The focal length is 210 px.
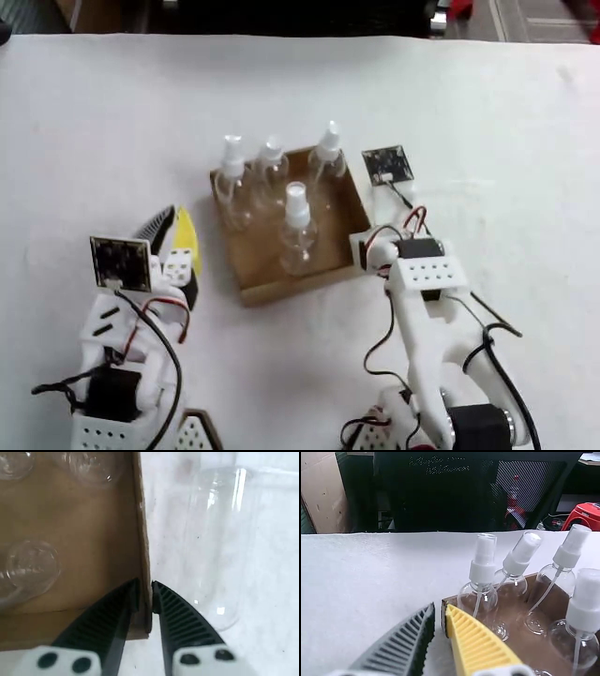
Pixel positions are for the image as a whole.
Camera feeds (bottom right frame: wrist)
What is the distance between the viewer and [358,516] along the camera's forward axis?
1.512 meters

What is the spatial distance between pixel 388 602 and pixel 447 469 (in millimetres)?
338

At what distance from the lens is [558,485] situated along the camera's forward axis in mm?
527

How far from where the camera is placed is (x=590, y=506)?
159.1cm

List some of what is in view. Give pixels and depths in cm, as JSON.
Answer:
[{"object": "dark chair", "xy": [455, 494], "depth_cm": 55.0}, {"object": "red stool", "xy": [586, 515], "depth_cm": 153.0}, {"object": "bottles", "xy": [483, 585], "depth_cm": 20.0}]

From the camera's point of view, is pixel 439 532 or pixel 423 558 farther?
pixel 439 532

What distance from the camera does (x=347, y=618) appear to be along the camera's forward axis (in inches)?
11.92

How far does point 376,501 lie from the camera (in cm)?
181.8

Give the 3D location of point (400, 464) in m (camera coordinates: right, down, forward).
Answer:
(-0.117, -0.230, 0.486)

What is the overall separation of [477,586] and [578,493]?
2337 millimetres

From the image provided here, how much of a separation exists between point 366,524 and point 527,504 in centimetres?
138.4

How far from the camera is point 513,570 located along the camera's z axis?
0.206 metres

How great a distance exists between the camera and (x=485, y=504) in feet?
1.901

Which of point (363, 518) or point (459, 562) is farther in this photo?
point (363, 518)

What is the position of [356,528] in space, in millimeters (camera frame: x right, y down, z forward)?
(-667, -255, 1488)

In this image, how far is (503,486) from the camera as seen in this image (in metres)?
0.538

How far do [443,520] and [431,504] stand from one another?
2.41 inches

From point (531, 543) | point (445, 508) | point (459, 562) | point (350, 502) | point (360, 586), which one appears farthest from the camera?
point (350, 502)
